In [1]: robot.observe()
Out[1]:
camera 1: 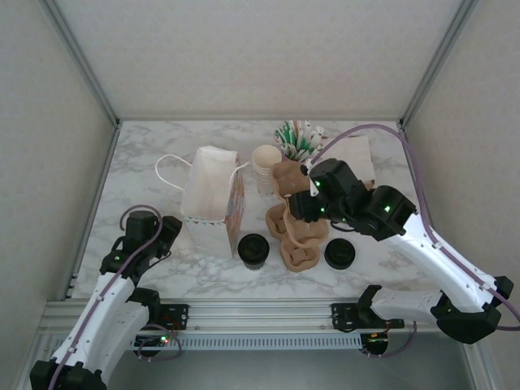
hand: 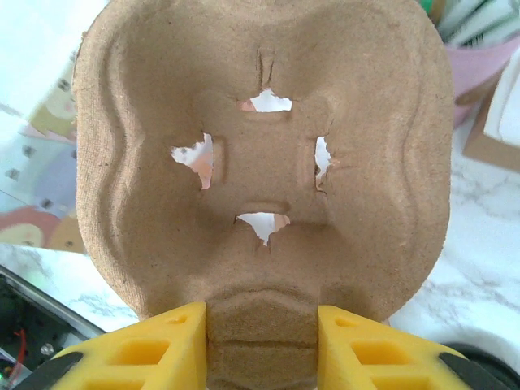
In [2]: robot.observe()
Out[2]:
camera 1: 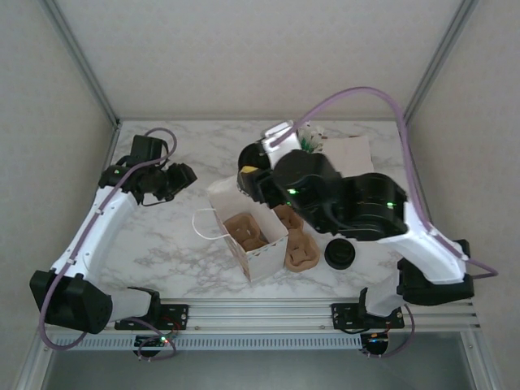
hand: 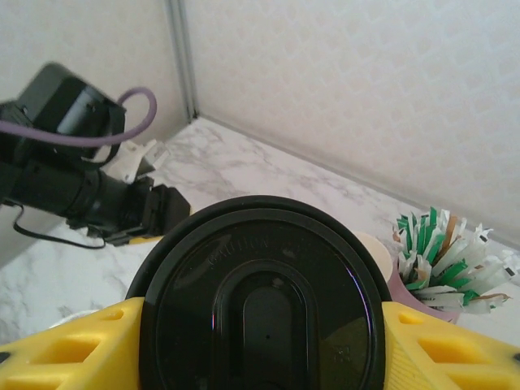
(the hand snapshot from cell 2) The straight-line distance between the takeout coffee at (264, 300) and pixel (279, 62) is 71.3 centimetres.
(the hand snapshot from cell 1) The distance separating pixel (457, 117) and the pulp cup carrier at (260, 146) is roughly 30.7 centimetres.
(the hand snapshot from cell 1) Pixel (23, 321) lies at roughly 44.2 centimetres from the camera.
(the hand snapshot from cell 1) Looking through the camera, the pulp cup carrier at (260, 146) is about 12.8 centimetres away.
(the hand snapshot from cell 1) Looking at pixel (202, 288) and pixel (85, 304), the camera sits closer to pixel (202, 288).
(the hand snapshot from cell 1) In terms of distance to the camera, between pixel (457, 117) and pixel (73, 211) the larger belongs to pixel (457, 117).
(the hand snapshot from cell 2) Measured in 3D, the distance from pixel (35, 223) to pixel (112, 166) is 45.5 centimetres.
